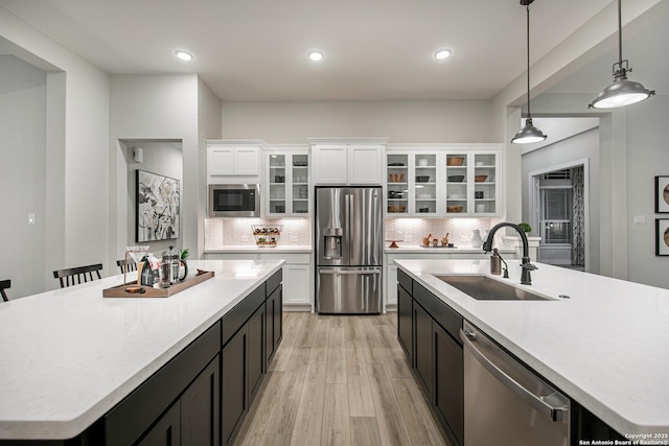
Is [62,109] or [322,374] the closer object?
[322,374]

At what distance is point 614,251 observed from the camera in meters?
4.20

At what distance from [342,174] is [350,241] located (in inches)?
37.8

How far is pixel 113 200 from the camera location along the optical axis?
3883 mm

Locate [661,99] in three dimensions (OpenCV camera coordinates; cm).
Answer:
(457, -173, 426)

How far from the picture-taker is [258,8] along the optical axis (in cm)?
269

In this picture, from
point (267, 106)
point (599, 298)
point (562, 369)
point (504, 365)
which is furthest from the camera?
point (267, 106)

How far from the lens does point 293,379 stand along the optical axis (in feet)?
8.10

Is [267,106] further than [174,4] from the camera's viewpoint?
Yes

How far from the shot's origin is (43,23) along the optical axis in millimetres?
2865

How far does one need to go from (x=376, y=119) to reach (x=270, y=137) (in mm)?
1711

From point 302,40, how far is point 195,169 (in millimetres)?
2064

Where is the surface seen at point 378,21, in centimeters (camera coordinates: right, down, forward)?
(42, -189, 285)

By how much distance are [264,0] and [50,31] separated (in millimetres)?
2248

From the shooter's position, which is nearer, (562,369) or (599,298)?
(562,369)

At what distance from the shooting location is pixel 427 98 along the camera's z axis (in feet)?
15.6

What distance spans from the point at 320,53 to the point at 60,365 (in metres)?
3.51

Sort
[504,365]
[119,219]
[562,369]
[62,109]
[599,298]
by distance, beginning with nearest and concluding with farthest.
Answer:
[562,369], [504,365], [599,298], [62,109], [119,219]

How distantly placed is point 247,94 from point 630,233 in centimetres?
581

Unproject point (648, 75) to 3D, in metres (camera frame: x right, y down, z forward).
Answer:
(3.98, -1.87, 3.86)

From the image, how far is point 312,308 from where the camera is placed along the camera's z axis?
429 cm

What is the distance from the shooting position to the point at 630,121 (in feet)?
14.0

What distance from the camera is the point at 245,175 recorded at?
14.2ft
